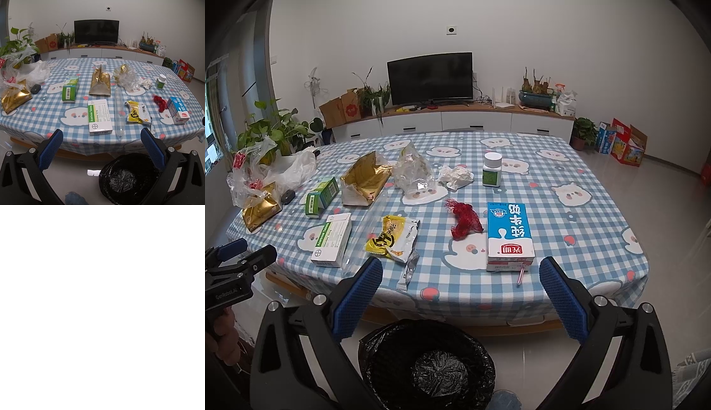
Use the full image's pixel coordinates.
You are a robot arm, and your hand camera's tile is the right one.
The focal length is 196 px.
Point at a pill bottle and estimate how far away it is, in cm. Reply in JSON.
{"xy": [492, 170], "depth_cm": 40.2}
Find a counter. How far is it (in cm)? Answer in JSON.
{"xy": [568, 201], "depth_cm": 38.7}
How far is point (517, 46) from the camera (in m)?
1.195
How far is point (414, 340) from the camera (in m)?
0.425
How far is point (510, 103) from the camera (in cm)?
149.4
